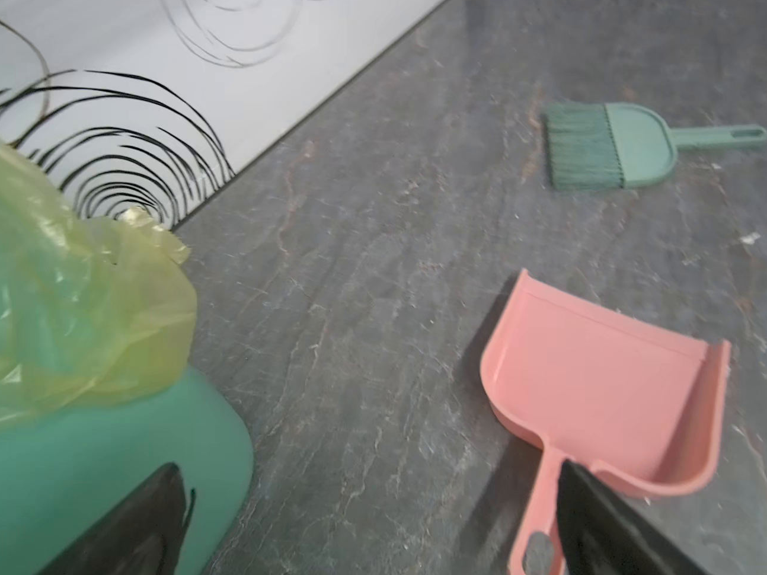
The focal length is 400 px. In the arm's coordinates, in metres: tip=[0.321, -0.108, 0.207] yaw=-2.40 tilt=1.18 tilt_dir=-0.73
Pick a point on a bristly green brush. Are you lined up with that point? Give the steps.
Bristly green brush: at (611, 145)
Spot straight below the gripper: (442, 564)
Offset right in the picture: about 0.220 m
Offset up in the picture: about 0.331 m
Picture right, in the arm's axes = (cos(yaw), sin(yaw)) = (cos(-2.40), sin(-2.40)) = (-0.737, -0.675)
Picture up, in the arm's axes = (-sin(yaw), cos(yaw)) = (0.675, -0.737)
Move = offset right * picture right + offset up * picture up = 0.220 * (-0.737, -0.675) + 0.331 * (0.675, -0.737) = (0.061, -0.392) m
Goal = tip + move = (0.321, -0.108) + (0.061, -0.392) = (0.382, -0.500) m
Length of the move = sqrt(0.061^2 + (-0.392)^2) = 0.397 m
Lined up (within 0.02 m)? 0.397 >= 0.02, so no
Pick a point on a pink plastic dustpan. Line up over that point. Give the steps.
Pink plastic dustpan: at (603, 387)
Spot straight below the gripper: (442, 564)
Offset right in the picture: about 0.128 m
Offset up in the picture: about 0.093 m
Picture right, in the arm's axes = (cos(yaw), sin(yaw)) = (cos(-2.40), sin(-2.40)) = (-0.737, -0.675)
Picture up, in the arm's axes = (-sin(yaw), cos(yaw)) = (0.675, -0.737)
Move = offset right * picture right + offset up * picture up = 0.128 * (-0.737, -0.675) + 0.093 * (0.675, -0.737) = (-0.032, -0.155) m
Goal = tip + move = (0.321, -0.108) + (-0.032, -0.155) = (0.289, -0.263) m
Length of the move = sqrt((-0.032)^2 + (-0.155)^2) = 0.158 m
Lined up before moving (within 0.02 m)? 0.158 >= 0.02, so no
